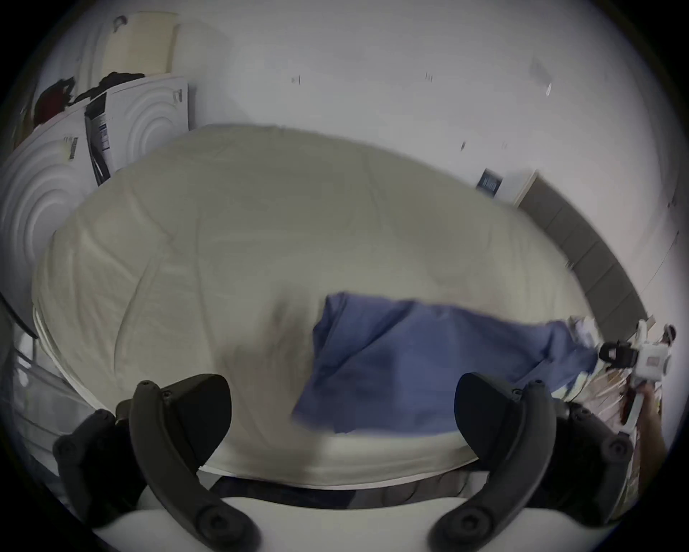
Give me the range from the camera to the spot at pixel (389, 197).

58.7 cm

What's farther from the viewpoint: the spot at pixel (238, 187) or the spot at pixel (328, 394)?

the spot at pixel (238, 187)

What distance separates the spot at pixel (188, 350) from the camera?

17.2 cm

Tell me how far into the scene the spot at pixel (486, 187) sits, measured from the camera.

104.0 cm

